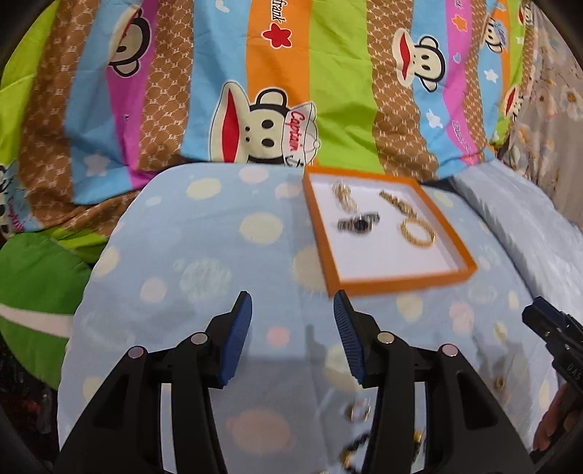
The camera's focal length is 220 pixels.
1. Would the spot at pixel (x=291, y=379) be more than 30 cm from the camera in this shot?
Nope
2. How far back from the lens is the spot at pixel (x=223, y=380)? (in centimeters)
6.3 cm
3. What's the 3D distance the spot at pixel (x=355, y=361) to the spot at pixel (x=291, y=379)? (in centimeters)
10.2 cm
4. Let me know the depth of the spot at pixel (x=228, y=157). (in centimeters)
38.3 cm
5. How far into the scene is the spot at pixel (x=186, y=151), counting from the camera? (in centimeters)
36.0 cm
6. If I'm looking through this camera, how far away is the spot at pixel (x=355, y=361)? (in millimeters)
74 mm
